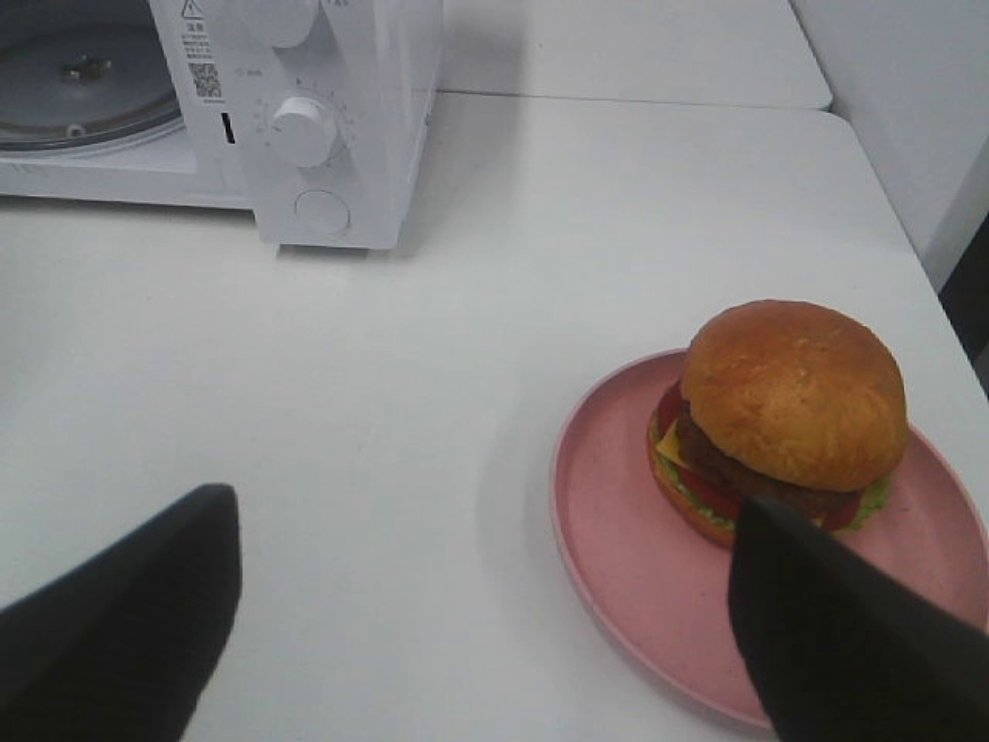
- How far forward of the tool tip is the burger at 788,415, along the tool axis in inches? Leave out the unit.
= 7.5
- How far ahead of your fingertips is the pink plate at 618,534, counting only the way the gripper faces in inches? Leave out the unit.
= 8.5
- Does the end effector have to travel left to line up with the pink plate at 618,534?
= no
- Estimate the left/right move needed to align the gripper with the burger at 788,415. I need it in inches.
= right by 5.0
